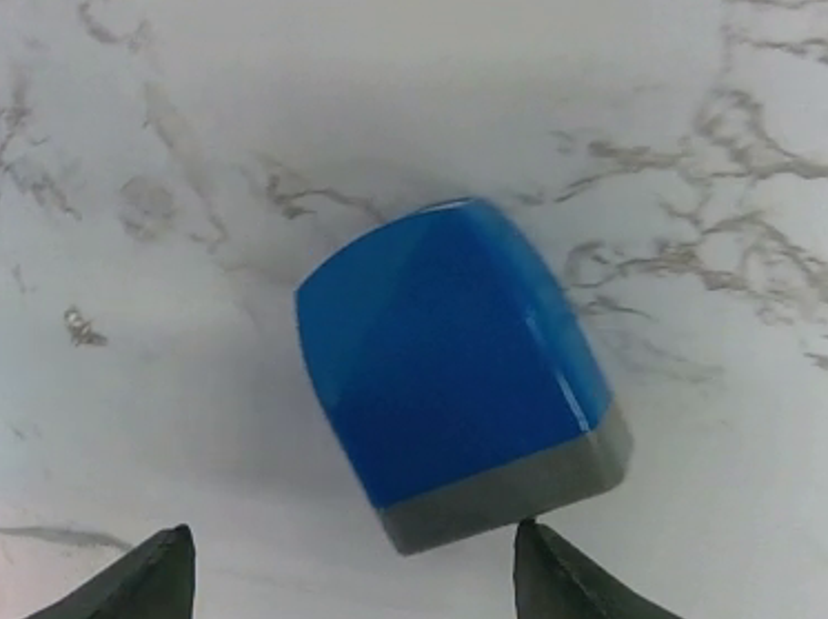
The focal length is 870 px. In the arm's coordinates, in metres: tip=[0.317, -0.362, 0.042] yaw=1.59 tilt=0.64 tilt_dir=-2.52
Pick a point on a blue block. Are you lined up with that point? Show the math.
Blue block: at (451, 358)
Going straight down, the gripper lands at: (366, 528)
Error right in the image ≈ 0.015 m
Error up in the image ≈ 0.033 m
Image right, in the arm's axes = (cos(yaw), sin(yaw)) = (cos(1.59), sin(1.59)) = (-0.019, 1.000)
Image up, in the arm's axes = (-sin(yaw), cos(yaw)) = (-1.000, -0.019)
Move = error right * image right + error up * image up = 0.015 * (-0.019, 1.000) + 0.033 * (-1.000, -0.019) = (-0.033, 0.014) m
New position = tip + move = (0.317, -0.362) + (-0.033, 0.014) = (0.284, -0.348) m
Length of the move = sqrt((-0.033)^2 + 0.014^2) = 0.036 m
Lined up (within 0.02 m)? 0.036 >= 0.02, so no
